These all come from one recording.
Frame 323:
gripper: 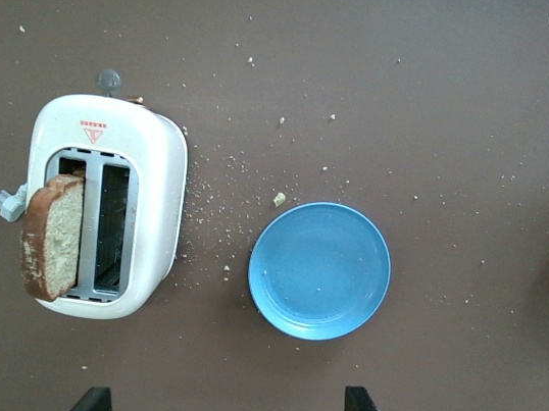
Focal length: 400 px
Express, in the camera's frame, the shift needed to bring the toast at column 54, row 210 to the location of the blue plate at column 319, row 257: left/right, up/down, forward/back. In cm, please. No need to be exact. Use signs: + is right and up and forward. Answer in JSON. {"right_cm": 26, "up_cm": -5, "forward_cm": 24}
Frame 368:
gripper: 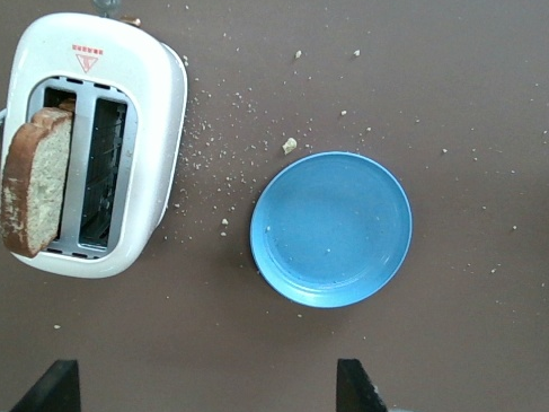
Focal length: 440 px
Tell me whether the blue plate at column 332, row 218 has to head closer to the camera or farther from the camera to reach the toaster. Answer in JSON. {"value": "closer"}
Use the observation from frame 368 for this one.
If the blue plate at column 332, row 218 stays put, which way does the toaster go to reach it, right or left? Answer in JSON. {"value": "right"}
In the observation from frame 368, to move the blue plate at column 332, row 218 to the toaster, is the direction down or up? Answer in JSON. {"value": "up"}
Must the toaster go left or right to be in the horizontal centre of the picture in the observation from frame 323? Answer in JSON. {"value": "right"}
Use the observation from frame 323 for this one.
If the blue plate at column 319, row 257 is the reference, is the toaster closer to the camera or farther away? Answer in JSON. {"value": "closer"}
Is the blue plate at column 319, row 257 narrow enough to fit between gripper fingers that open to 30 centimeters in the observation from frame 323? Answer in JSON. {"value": true}
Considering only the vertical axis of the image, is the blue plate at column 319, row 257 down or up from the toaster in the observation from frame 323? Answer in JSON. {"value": "down"}
